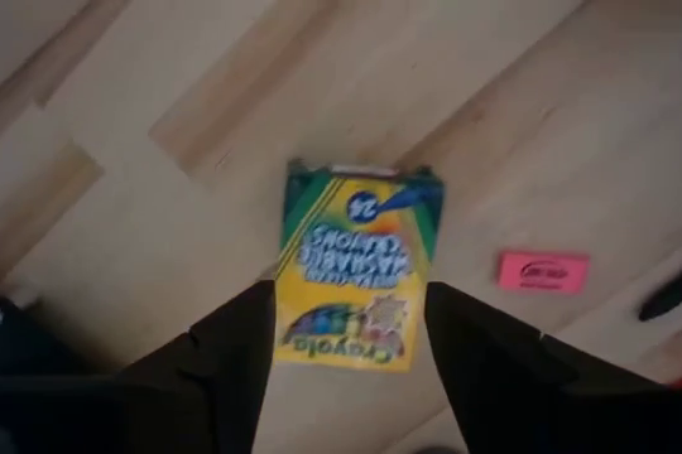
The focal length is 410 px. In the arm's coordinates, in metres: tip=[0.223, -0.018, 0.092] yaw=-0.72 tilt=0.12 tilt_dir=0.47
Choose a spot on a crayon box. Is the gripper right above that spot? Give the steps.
Crayon box: at (356, 267)
Going straight down, the gripper lands at: (333, 230)
Offset right in the picture ≈ 0.011 m
Offset up in the picture ≈ -0.019 m
Picture right, in the arm's axes = (cos(yaw), sin(yaw)) = (cos(-0.72), sin(-0.72)) = (0.752, -0.659)
Picture up, in the arm's axes = (-sin(yaw), cos(yaw)) = (0.659, 0.752)
Move = offset right · picture right + offset up · picture up = 0.011 · (0.752, -0.659) + (-0.019) · (0.659, 0.752) = (-0.004, -0.022) m
Target = tip + move = (0.223, -0.018) + (-0.004, -0.022) = (0.219, -0.040) m
Length of the move = √((-0.004)² + (-0.022)²) = 0.022 m
Lined up (within 0.02 m)? 0.022 ≥ 0.02, so no
